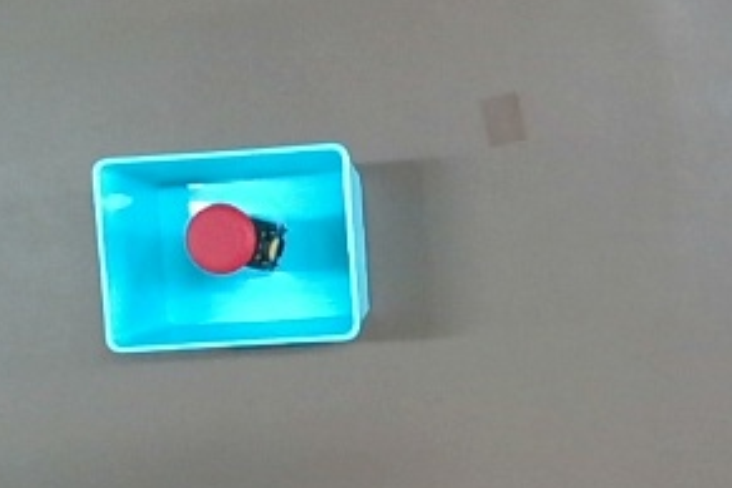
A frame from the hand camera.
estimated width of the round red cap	3.7 cm.
